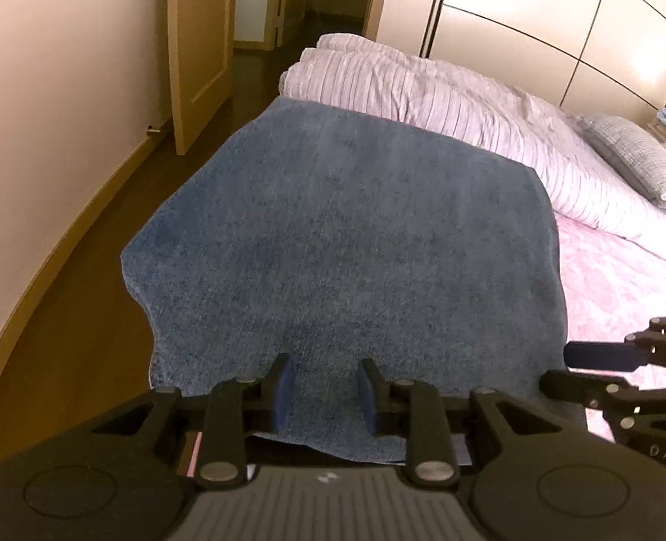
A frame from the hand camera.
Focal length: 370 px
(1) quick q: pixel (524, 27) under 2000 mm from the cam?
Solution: Yes
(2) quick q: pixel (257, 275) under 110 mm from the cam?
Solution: No
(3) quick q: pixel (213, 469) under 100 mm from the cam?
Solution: Yes
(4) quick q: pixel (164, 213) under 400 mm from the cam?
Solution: Yes
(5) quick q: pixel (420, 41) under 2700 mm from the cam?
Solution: Yes
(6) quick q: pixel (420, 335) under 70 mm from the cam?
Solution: No
